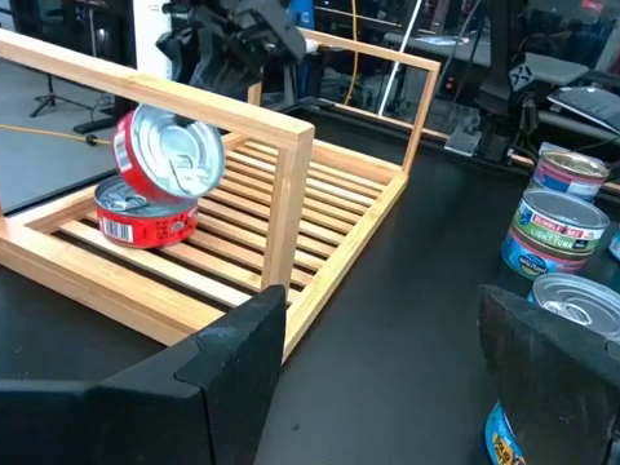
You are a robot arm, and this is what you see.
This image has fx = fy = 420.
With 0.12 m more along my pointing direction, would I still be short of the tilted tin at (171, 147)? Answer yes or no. yes
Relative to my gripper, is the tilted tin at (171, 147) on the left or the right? left
